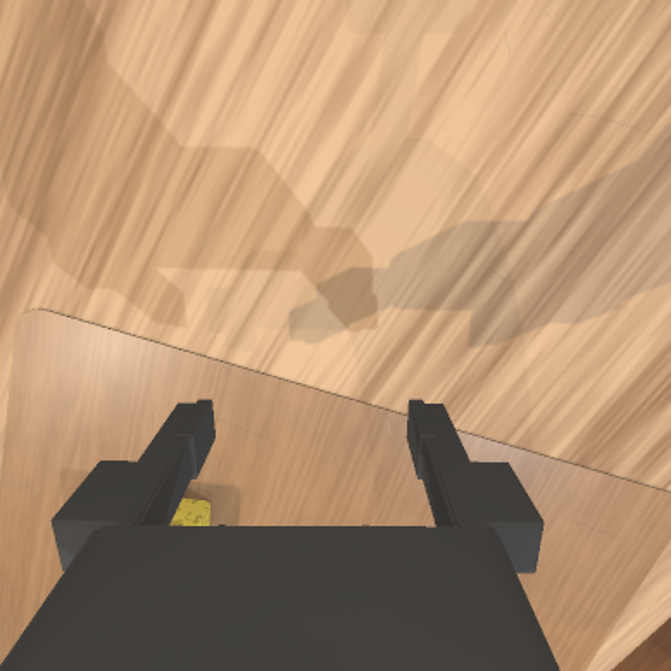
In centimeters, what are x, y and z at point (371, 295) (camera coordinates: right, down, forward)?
(1.8, -2.0, 22.0)

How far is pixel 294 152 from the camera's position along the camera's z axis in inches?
7.85

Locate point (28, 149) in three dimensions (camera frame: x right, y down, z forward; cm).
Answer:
(-14.1, -8.6, 20.2)

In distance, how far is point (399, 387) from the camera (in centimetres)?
23.5

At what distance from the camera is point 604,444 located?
242mm

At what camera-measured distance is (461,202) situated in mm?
204

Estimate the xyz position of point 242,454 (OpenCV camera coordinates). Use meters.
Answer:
(-0.051, 0.065, 0.250)

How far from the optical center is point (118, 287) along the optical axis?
222 millimetres

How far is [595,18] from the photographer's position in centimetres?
17.9

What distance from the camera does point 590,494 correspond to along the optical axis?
0.25m

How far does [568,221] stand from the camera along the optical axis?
0.20 metres

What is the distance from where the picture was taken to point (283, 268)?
0.711 feet

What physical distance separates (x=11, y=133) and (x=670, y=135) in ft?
0.96
